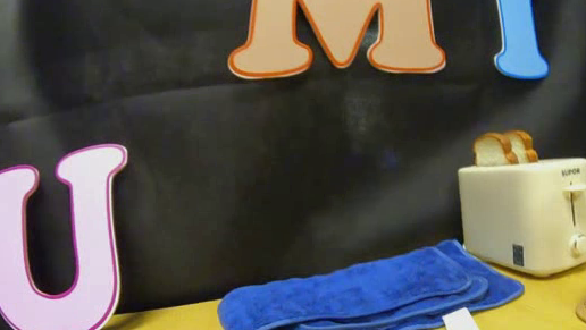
Operator: Is the spot at pixel 402,3 at less than 40 cm from the camera? Format: JSON
Robot: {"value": false}
Operator: Where along the depth axis is the spot at pixel 352,99, counting from the camera, in centimeters? Format: JSON
Robot: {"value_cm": 53.6}
Operator: What depth would a depth sensor at the camera report for the spot at pixel 370,100, in centimeters? Format: JSON
Robot: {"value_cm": 54.0}
Operator: Report the point-to-point distance between the spot at pixel 352,99 and the spot at pixel 370,100. Measure in centimeters. Format: JSON
Robot: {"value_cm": 2.9}
Operator: In this picture, how far from the camera is the spot at pixel 580,67, in centimeters? Format: JSON
Robot: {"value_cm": 59.3}
